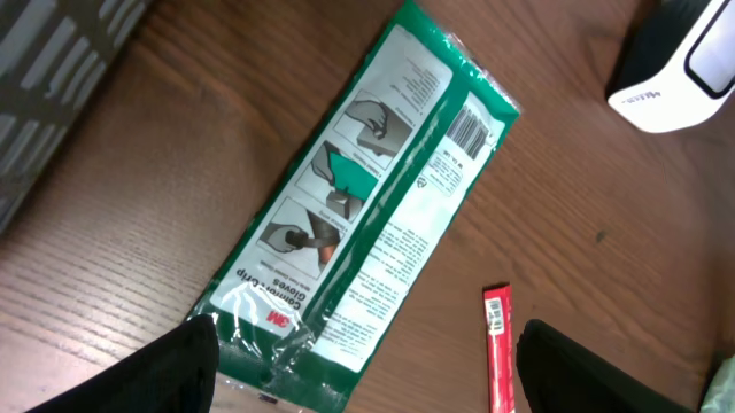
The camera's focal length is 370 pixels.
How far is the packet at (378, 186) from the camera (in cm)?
28.2
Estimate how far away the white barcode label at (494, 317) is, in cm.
33.9
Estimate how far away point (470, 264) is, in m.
0.34
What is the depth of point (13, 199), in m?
0.19
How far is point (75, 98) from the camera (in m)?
0.19
